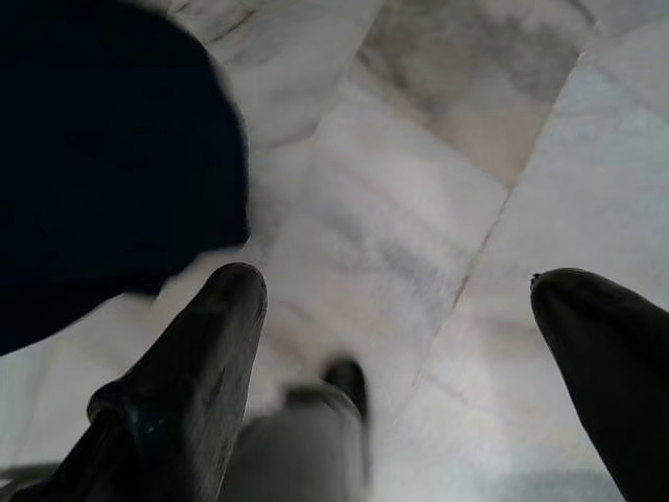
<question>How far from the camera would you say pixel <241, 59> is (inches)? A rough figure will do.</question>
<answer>Roughly 28 in.</answer>
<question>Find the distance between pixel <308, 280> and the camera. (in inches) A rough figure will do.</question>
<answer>Roughly 26 in.</answer>
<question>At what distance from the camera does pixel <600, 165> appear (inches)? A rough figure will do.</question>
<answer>Roughly 25 in.</answer>
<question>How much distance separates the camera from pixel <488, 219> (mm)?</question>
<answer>Roughly 632 mm.</answer>
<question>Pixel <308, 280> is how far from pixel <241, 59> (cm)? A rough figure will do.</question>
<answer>Roughly 39 cm.</answer>
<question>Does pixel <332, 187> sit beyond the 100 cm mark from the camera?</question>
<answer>Nope.</answer>
